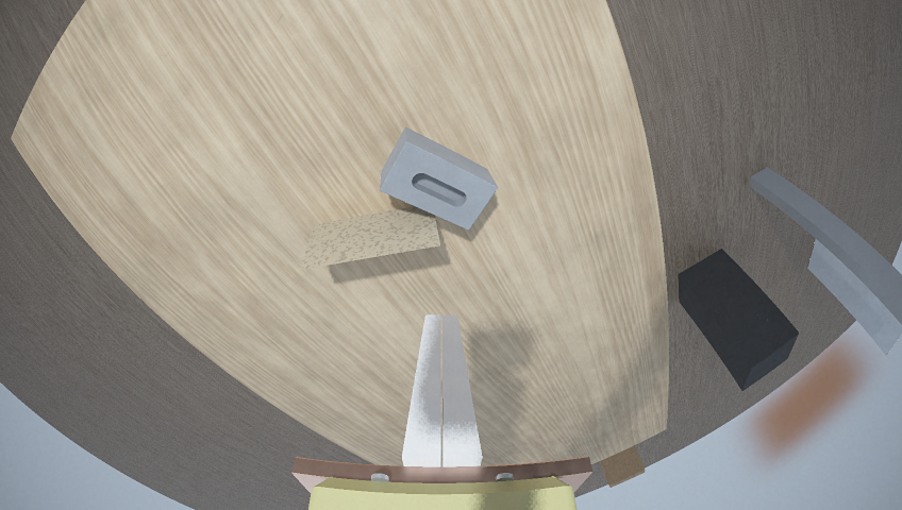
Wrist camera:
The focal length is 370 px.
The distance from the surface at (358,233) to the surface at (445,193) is 0.087 meters.
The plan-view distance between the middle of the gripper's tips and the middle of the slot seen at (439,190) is 0.029 meters.
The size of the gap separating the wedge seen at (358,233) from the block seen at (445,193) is 0.008 meters.
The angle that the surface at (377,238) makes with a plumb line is 0°.
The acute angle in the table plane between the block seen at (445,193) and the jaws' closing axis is 30°.
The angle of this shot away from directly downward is 36°.
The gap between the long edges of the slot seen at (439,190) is 0.015 meters.
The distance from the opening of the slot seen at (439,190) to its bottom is 0.013 meters.
